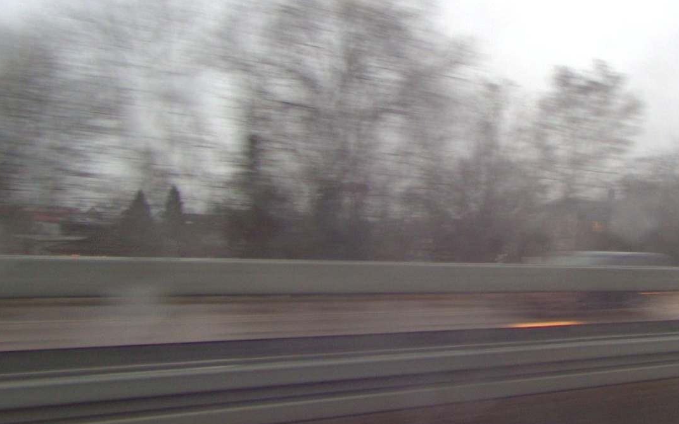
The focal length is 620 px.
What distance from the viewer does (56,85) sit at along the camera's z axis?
25.0 m

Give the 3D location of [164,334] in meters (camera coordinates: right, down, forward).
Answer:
(-0.92, 0.64, 3.50)

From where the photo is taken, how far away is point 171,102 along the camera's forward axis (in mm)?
22310

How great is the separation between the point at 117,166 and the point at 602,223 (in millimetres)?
19307

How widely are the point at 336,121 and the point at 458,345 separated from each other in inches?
774

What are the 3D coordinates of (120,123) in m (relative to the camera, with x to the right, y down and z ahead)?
(-6.50, -2.56, 20.42)

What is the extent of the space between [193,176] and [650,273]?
2077cm

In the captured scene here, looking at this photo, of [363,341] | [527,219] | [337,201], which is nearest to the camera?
[363,341]

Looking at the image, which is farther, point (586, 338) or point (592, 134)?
point (592, 134)

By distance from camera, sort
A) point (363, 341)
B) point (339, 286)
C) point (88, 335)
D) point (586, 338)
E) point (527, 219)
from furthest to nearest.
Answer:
point (527, 219), point (586, 338), point (363, 341), point (339, 286), point (88, 335)

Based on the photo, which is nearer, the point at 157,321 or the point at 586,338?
the point at 157,321

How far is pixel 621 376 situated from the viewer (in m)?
4.20

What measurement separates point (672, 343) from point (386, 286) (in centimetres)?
238

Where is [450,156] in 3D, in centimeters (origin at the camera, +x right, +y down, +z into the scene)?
(496, -239, 2756)

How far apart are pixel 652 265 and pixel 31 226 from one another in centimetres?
2474

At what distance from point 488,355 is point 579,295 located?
1049mm

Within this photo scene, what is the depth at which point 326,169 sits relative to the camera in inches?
927

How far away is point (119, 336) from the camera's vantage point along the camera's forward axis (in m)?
3.43

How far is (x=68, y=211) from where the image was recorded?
21089mm

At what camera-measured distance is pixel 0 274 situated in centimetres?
1524

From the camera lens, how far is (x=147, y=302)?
10.7 feet

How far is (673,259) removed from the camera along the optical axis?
4859 mm

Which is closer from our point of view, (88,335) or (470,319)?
(88,335)
